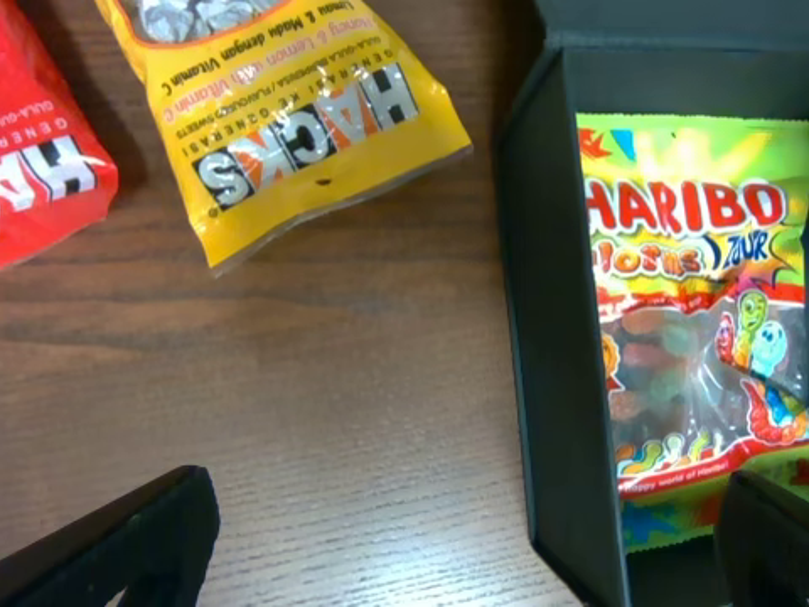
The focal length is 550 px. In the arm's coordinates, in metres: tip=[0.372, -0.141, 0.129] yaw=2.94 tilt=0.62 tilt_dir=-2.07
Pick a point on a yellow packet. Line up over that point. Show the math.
Yellow packet: at (302, 110)
Spot straight below the gripper: (393, 427)
Error right in the image ≈ -0.040 m
Error up in the image ≈ 0.121 m
Image right, in the arm's axes = (cos(yaw), sin(yaw)) = (cos(2.94), sin(2.94)) = (-0.980, 0.200)
Image up, in the arm's axes = (-sin(yaw), cos(yaw)) = (-0.200, -0.980)
Move = error right × image right + error up × image up = -0.040 × (-0.980, 0.200) + 0.121 × (-0.200, -0.980) = (0.015, -0.127) m
Target = tip + move = (0.372, -0.141) + (0.015, -0.127) = (0.387, -0.268) m
Distance to move = √(0.015² + (-0.127)²) = 0.128 m
Already lined up (within 0.02 m)? 0.128 ≥ 0.02, so no
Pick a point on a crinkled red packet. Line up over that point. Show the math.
Crinkled red packet: at (17, 174)
Spot straight below the gripper: (393, 427)
Error right in the image ≈ -0.133 m
Error up in the image ≈ 0.088 m
Image right, in the arm's axes = (cos(yaw), sin(yaw)) = (cos(2.94), sin(2.94)) = (-0.980, 0.200)
Image up, in the arm's axes = (-sin(yaw), cos(yaw)) = (-0.200, -0.980)
Move = error right × image right + error up × image up = -0.133 × (-0.980, 0.200) + 0.088 × (-0.200, -0.980) = (0.113, -0.113) m
Target = tip + move = (0.372, -0.141) + (0.113, -0.113) = (0.485, -0.254) m
Distance to move = √(0.113² + (-0.113)²) = 0.160 m
Already lined up (within 0.02 m)? 0.160 ≥ 0.02, so no
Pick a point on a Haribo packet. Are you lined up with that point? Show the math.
Haribo packet: at (700, 179)
Spot straight below the gripper: (393, 427)
Error right in the image ≈ 0.129 m
Error up in the image ≈ 0.107 m
Image right, in the arm's axes = (cos(yaw), sin(yaw)) = (cos(2.94), sin(2.94)) = (-0.980, 0.200)
Image up, in the arm's axes = (-sin(yaw), cos(yaw)) = (-0.200, -0.980)
Move = error right × image right + error up × image up = 0.129 × (-0.980, 0.200) + 0.107 × (-0.200, -0.980) = (-0.148, -0.079) m
Target = tip + move = (0.372, -0.141) + (-0.148, -0.079) = (0.224, -0.220) m
Distance to move = √((-0.148)² + (-0.079)²) = 0.168 m
Lined up (within 0.02 m)? 0.168 ≥ 0.02, so no
